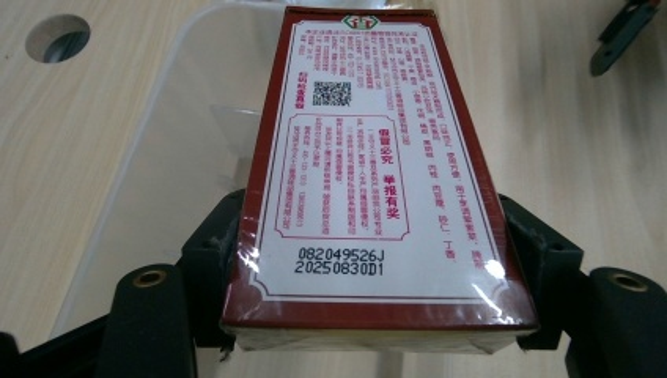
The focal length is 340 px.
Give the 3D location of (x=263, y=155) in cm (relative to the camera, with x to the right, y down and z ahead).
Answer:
(-1.6, -0.8, 7.9)

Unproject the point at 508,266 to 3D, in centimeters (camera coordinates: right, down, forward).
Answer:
(3.4, 1.5, 6.6)

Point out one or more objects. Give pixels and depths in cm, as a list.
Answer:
- white printed label (362, 166): 7.7 cm

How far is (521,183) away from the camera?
0.23 m

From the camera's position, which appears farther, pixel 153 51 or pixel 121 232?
pixel 153 51

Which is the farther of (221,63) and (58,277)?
(58,277)

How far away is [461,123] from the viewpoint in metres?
0.09

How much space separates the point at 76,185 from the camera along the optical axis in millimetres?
230

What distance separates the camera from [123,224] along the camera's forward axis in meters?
0.14

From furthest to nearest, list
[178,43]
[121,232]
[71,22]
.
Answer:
1. [71,22]
2. [178,43]
3. [121,232]

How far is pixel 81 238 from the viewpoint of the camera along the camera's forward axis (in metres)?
0.22

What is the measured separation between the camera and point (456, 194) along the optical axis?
74 mm

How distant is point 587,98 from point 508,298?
0.871 feet

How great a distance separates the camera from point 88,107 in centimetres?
25.1

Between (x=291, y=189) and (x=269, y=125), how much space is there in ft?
0.07

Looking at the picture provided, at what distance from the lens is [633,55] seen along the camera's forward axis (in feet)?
0.88

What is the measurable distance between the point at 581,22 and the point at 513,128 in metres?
0.12

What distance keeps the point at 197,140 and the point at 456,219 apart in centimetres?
15.2
